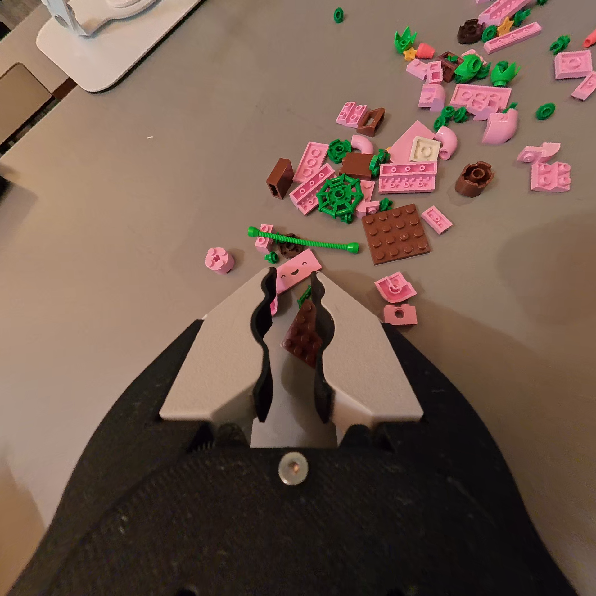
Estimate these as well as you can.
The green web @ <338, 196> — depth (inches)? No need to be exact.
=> In camera coordinates, the green web @ <338, 196> has a depth of 6 inches.
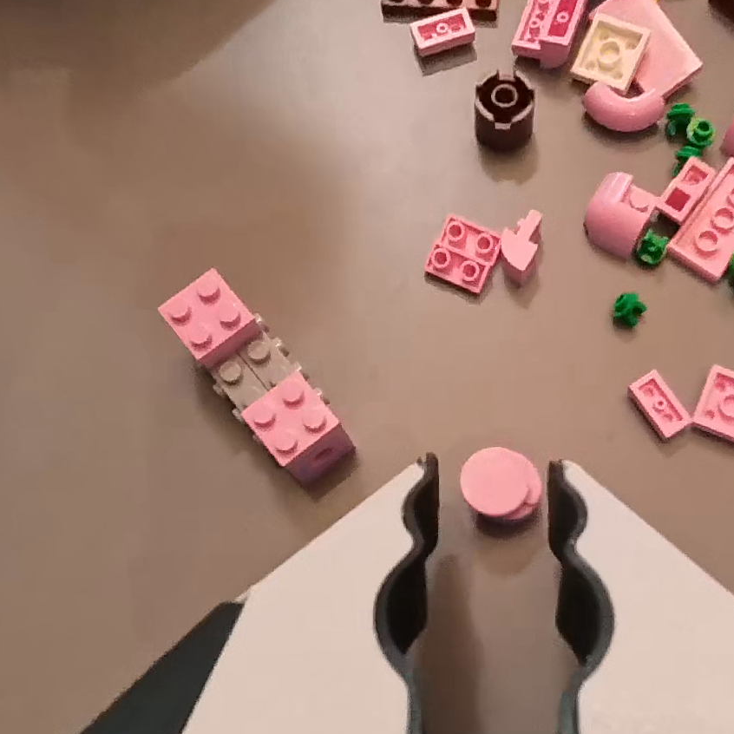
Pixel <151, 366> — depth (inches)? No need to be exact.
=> In camera coordinates, pixel <151, 366> has a depth of 8 inches.
